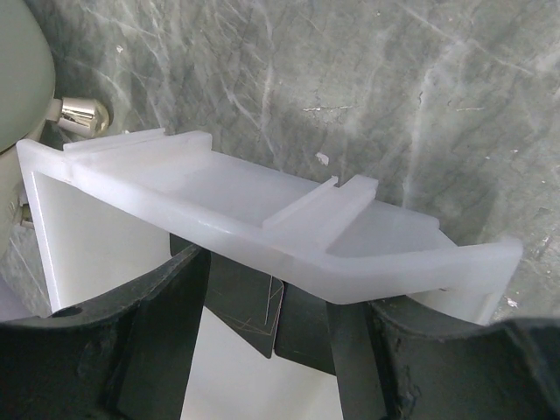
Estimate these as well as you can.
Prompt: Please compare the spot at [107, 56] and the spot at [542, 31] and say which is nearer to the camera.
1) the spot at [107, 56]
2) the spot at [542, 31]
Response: 2) the spot at [542, 31]

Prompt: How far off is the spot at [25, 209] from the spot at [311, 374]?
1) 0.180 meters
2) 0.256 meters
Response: 2) 0.256 meters

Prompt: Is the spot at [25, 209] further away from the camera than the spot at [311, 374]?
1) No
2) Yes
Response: 2) Yes

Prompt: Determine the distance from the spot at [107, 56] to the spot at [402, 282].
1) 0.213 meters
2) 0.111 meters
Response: 1) 0.213 meters

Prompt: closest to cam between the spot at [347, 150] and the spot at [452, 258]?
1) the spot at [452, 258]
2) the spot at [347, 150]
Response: 1) the spot at [452, 258]

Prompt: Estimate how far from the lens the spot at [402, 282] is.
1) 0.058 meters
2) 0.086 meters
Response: 2) 0.086 meters

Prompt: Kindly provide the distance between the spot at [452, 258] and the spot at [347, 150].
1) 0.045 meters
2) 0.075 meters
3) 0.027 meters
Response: 2) 0.075 meters

